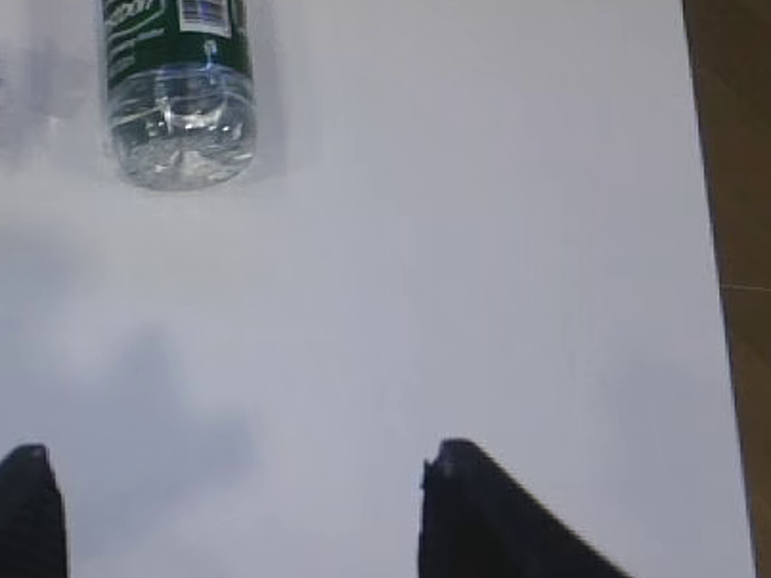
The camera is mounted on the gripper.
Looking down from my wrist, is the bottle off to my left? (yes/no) Yes
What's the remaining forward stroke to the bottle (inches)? 10.6
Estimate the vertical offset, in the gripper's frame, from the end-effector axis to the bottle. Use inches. 0.3 up
